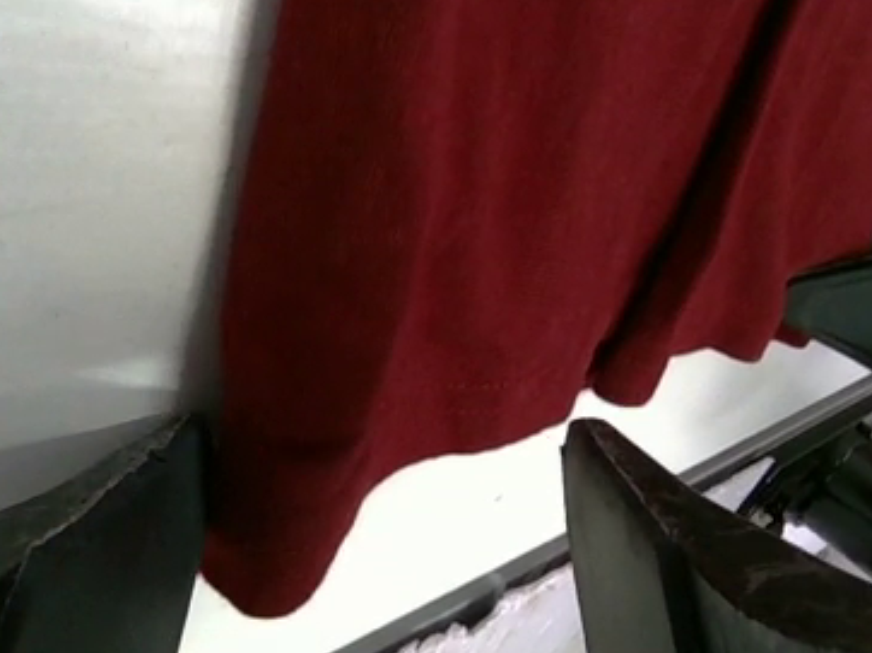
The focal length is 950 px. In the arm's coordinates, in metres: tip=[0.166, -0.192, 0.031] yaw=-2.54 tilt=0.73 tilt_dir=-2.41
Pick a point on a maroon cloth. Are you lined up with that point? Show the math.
Maroon cloth: at (632, 8)
Going straight down, the gripper lands at: (365, 423)
Error right in the picture ≈ 0.064 m
Error up in the picture ≈ 0.046 m
Picture right, in the arm's axes = (cos(yaw), sin(yaw)) = (cos(-2.54), sin(-2.54)) = (-0.824, -0.566)
Picture up, in the arm's axes = (-sin(yaw), cos(yaw)) = (0.566, -0.824)
Move = error right × picture right + error up × picture up = 0.064 × (-0.824, -0.566) + 0.046 × (0.566, -0.824) = (-0.027, -0.074) m
Target = tip + move = (0.166, -0.192) + (-0.027, -0.074) = (0.139, -0.266) m
Length of the move = √((-0.027)² + (-0.074)²) = 0.079 m
Lined up (within 0.02 m)? 0.079 ≥ 0.02, so no
